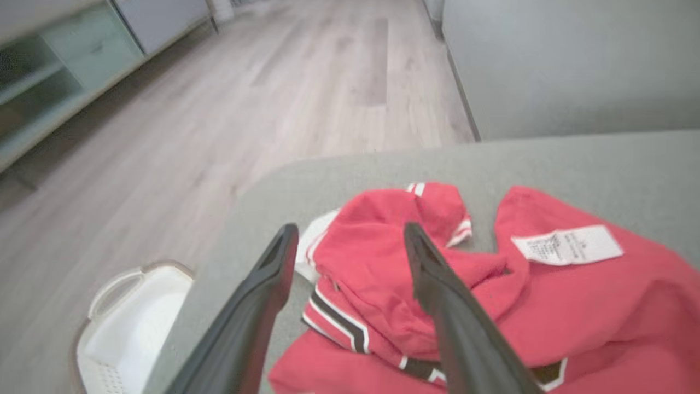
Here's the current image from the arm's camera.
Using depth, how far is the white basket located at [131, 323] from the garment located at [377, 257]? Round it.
The distance from the white basket located at [131, 323] to the garment located at [377, 257] is 63 cm.
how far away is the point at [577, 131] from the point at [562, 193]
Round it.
distance from the point at [562, 193] to the point at [577, 131] is roughly 27 cm
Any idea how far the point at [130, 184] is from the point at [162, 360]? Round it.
The Euclidean distance from the point at [130, 184] to the point at [162, 360] measures 109 cm.
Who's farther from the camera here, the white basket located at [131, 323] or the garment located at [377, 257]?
Of the white basket located at [131, 323] and the garment located at [377, 257], the one farther from the camera is the white basket.
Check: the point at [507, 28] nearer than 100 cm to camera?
yep
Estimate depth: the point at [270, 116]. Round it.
The point at [270, 116] is at a depth of 117 cm.
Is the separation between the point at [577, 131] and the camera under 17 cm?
nope
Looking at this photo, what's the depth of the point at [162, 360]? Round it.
Seen from the camera, the point at [162, 360] lies at a depth of 22 cm.
